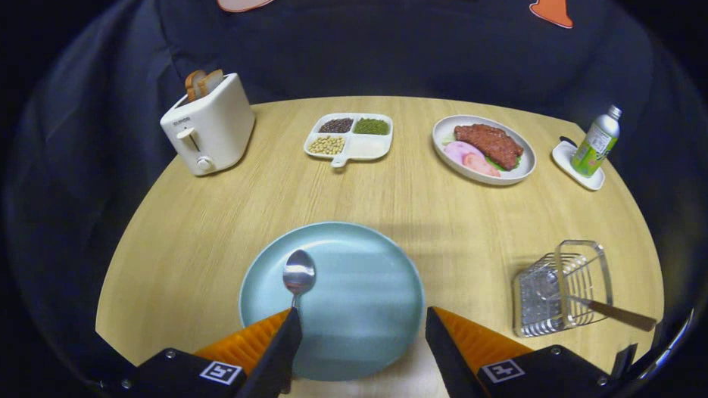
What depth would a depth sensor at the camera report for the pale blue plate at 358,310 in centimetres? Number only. 24.1
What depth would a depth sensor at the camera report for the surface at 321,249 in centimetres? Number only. 29.5
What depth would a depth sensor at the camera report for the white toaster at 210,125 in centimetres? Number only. 35.5
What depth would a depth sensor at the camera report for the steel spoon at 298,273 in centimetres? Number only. 26.7
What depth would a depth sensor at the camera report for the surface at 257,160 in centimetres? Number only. 45.1
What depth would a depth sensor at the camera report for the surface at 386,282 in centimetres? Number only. 25.9
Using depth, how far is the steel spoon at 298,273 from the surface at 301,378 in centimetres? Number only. 14.1
